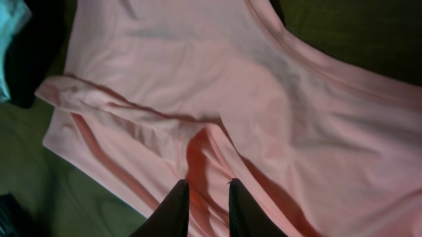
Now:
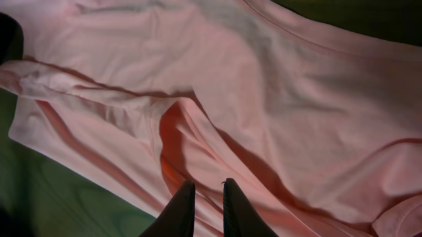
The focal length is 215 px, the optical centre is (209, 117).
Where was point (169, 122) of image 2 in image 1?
[195, 146]
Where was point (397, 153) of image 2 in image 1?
out of view
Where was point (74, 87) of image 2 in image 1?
[107, 104]
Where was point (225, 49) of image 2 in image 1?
[254, 81]
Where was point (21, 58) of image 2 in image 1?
[62, 73]
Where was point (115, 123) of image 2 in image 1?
[143, 142]
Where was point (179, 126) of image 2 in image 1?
[204, 150]
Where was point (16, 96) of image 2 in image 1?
[53, 107]
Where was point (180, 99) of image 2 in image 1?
[208, 125]
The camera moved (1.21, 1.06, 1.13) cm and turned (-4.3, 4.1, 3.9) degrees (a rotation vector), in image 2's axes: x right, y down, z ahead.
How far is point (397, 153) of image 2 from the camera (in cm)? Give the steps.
Match in image 1: out of view, so can't triangulate
Estimated depth ≈ 15.4 cm
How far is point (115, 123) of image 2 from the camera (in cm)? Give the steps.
Match in image 1: (143, 142)
Lens distortion: small
Corrected for the turn = (143, 142) rotated by (4.3, -4.1, -3.9) degrees = (128, 131)
Parallax in x = 128 − 115 = 13 px
Pixels from centre = 128 − 209 = -81 px
Depth = (focal length × move right − pixels from centre × move ahead) ÷ parallax = (215 × 1.21 − (-81) × 1.13) ÷ 13 = (260.15 − (-91.53)) ÷ 13 = 351.68 ÷ 13 = 27.1 cm
